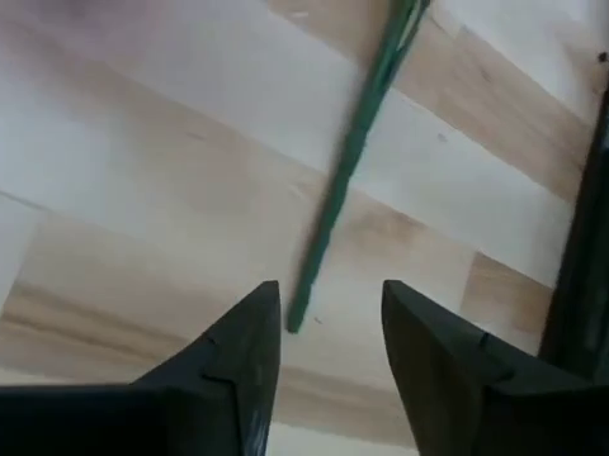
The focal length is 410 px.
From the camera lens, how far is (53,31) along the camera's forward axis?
11.1cm

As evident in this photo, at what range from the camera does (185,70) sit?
126 millimetres

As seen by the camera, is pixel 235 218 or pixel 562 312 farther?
pixel 562 312

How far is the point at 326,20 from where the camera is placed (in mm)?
147

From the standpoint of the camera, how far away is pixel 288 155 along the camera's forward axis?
14.2 centimetres

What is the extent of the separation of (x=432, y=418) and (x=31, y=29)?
13.6 centimetres

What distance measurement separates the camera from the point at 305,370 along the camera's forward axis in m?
0.146

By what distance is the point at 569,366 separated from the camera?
0.191 m

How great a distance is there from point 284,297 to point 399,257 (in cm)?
5.0

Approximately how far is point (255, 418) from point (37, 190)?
8.7 centimetres

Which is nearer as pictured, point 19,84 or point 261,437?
point 261,437

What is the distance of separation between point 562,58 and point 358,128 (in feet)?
0.415

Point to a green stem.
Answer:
(341, 177)

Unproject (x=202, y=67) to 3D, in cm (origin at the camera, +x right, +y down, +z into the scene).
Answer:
(-3.2, -5.1, 12.8)

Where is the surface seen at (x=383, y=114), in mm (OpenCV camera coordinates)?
(30, -43, 158)

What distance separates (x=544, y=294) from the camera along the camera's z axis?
201 millimetres

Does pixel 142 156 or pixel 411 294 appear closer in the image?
pixel 411 294

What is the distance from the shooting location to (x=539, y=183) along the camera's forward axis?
19.8cm
